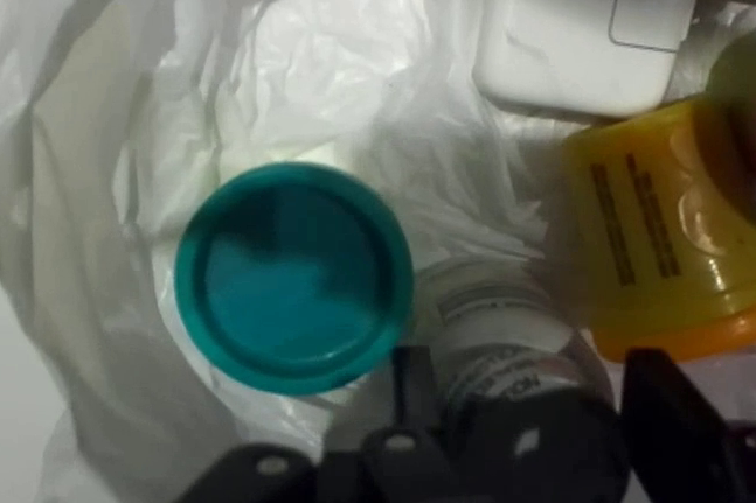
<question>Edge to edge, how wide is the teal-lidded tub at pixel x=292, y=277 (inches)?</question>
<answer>Looks like 2.0 inches.</answer>
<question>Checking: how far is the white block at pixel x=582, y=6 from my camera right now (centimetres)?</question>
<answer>That's 18.9 centimetres.</answer>
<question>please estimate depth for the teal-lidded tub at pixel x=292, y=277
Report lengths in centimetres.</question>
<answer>It's roughly 18.5 centimetres from the lens.</answer>
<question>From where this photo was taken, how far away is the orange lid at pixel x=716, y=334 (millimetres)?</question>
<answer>190 millimetres.</answer>
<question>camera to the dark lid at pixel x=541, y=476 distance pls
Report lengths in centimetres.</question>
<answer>Depth: 15.6 centimetres.</answer>
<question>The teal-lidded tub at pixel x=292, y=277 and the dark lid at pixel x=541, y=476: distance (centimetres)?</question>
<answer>6.7 centimetres or so.</answer>
